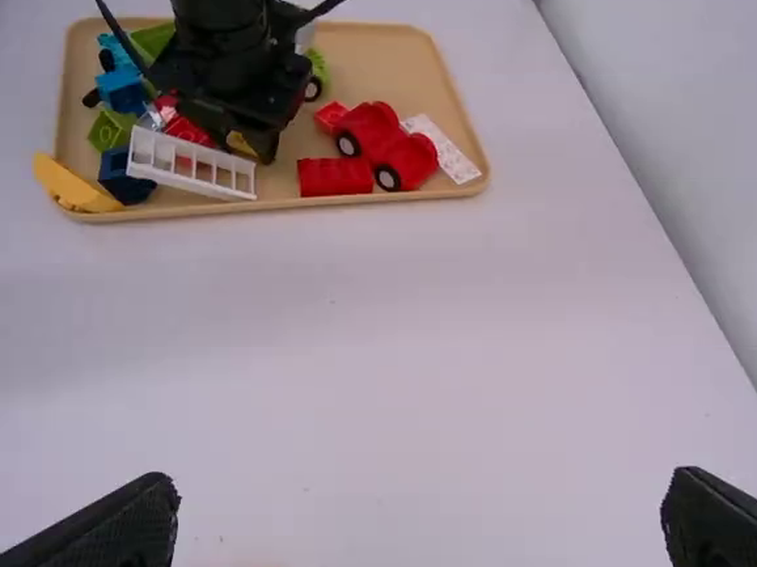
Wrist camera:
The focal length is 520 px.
Query: If this photo were printed on thin paper and viewed through the back against a light, would the yellow block seen at <66, 186> appear to the left or right of the red block seen at <324, 177>? Return JSON.
Result: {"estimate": "right"}
Query: Which edge of the image, right or left, is the gripper closer to than the yellow block seen at <66, 186> is? Return JSON.
Result: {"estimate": "right"}
